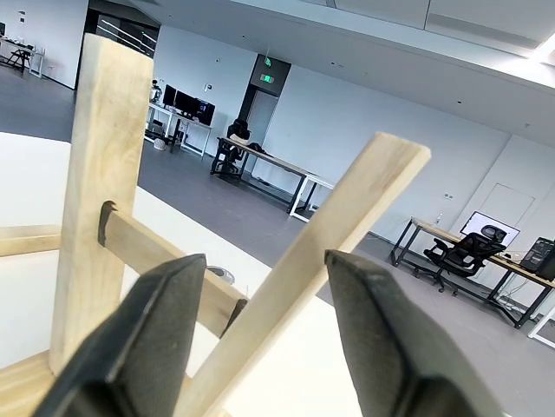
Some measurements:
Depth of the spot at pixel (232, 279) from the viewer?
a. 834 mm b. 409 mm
b. 409 mm
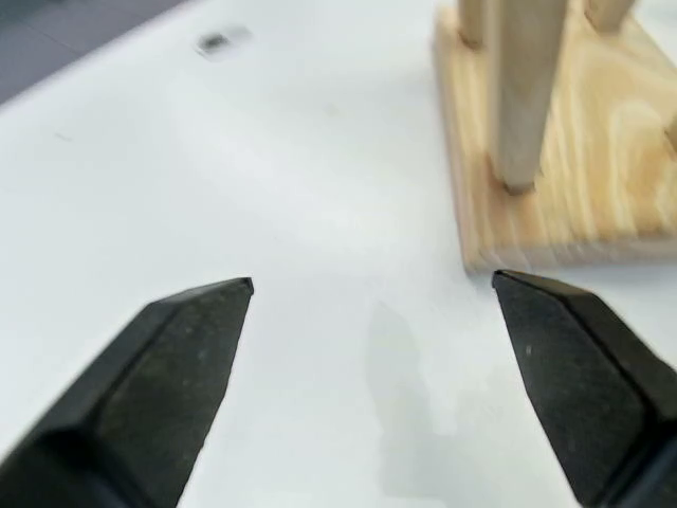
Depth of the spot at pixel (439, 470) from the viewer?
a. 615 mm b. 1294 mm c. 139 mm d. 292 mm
c. 139 mm
